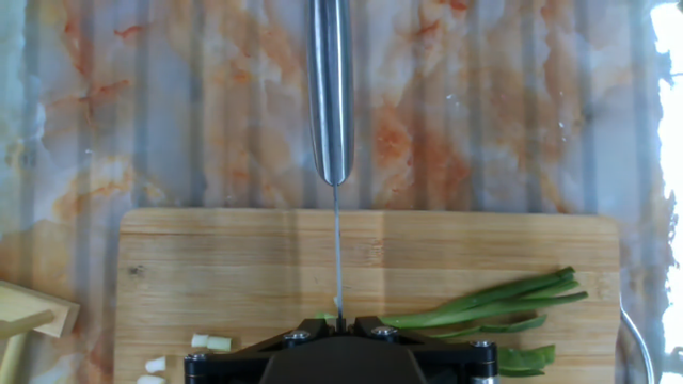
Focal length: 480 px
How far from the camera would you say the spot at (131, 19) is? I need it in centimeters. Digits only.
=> 35.6
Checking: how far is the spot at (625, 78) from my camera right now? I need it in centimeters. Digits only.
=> 35.4
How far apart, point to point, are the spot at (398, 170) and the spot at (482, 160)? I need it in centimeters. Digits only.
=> 6.2
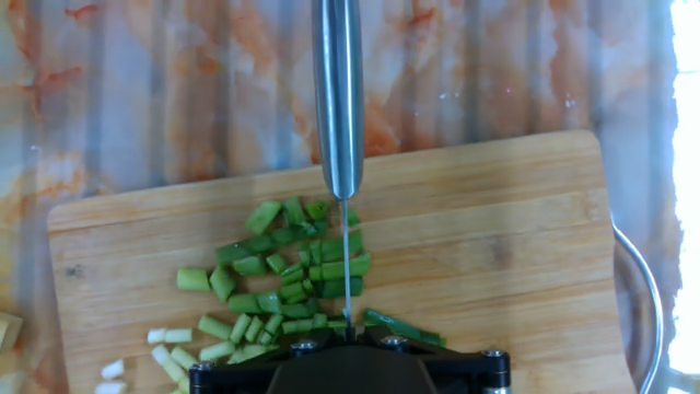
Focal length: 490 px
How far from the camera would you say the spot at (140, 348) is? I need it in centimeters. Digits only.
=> 29.7
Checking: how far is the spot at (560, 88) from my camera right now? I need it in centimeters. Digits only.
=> 32.1
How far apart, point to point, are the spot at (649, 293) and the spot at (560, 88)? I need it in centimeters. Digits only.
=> 14.3
